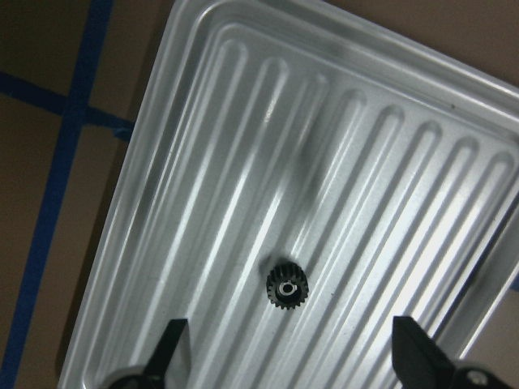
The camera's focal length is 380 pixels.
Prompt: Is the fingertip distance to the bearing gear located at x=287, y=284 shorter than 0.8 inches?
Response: No.

